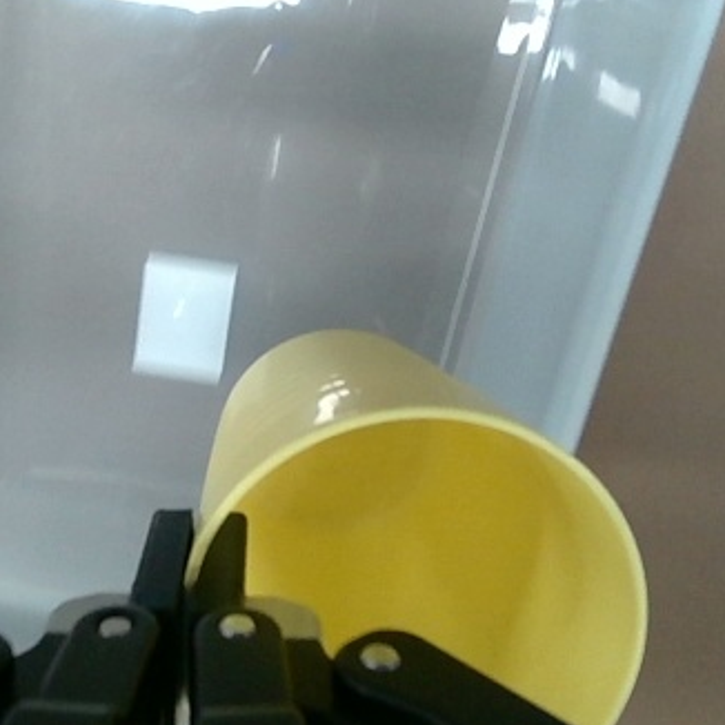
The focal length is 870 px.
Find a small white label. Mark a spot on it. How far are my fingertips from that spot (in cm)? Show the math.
Where the fingertips would meet: pixel (197, 593), depth ≈ 16.4 cm
Small white label: pixel (187, 292), depth ≈ 33.6 cm
Ahead = object depth − fingertip depth = 33.6 − 16.4 = 17.2 cm
Right of the fingertips ≈ -1.4 cm
Down from the fingertips ≈ -5.3 cm
Distance = √(ahead² + right² + down²) = √(17.2² + (-1.4)² + (-5.3)²) = 18.1 cm
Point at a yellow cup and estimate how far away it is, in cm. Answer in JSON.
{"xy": [405, 508], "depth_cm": 22.8}
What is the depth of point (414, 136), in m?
0.316
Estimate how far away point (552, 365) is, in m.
0.254
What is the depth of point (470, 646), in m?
0.194
